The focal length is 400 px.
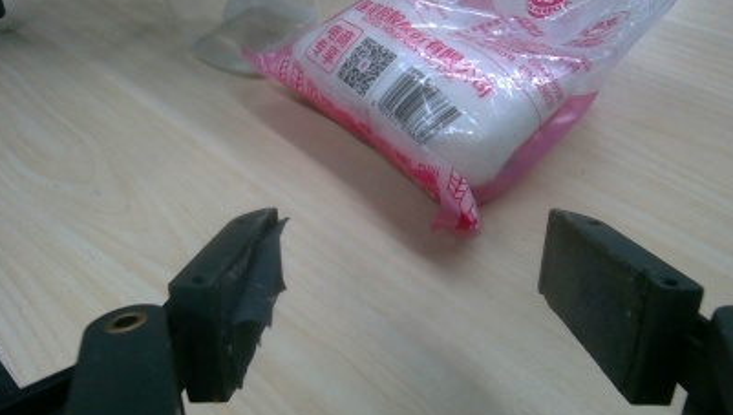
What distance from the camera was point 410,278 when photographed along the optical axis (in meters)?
0.159

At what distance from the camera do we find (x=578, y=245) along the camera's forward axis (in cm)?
8.3

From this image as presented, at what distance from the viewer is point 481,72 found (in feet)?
0.497

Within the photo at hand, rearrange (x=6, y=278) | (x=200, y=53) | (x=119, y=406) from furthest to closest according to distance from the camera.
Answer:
(x=200, y=53) > (x=6, y=278) > (x=119, y=406)

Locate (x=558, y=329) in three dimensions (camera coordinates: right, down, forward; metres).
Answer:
(0.071, 0.045, 0.145)

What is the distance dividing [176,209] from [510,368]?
0.510ft

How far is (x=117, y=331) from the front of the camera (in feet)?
0.202

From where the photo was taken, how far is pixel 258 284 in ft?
0.272

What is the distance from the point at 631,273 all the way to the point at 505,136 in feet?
0.297

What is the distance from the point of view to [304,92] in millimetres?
198

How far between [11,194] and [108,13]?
162mm

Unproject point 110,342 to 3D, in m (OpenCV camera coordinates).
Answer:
(-0.038, 0.020, 0.059)

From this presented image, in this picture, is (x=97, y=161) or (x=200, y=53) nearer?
(x=97, y=161)

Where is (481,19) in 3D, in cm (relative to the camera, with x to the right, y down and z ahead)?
(5.3, -8.7, 18.1)

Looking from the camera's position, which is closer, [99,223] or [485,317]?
[485,317]

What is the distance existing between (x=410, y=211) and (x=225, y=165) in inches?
3.70

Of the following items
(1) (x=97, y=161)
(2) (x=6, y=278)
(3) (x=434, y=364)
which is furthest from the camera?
(1) (x=97, y=161)

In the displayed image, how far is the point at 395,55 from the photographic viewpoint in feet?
0.526

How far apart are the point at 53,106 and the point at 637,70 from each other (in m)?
0.338

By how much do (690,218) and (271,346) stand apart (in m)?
0.183

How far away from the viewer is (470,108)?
148mm

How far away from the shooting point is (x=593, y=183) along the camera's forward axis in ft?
0.597

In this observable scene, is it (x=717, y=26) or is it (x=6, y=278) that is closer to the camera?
(x=6, y=278)
